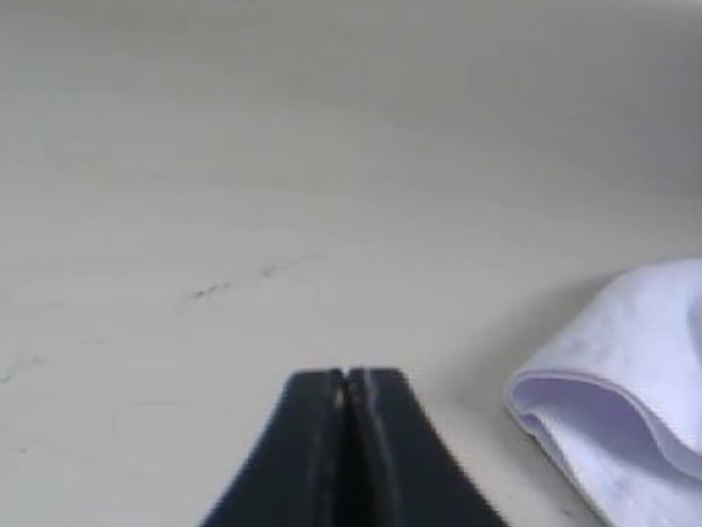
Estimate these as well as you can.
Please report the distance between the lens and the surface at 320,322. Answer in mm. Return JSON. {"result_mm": 361}
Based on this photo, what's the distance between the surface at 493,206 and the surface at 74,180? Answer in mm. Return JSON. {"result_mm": 176}
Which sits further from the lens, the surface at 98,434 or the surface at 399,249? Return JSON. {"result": "surface at 399,249"}
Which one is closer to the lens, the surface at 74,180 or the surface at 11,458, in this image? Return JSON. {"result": "surface at 11,458"}
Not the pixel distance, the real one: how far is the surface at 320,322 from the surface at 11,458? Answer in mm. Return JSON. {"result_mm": 113}
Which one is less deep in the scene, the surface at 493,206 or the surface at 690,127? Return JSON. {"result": "surface at 493,206"}
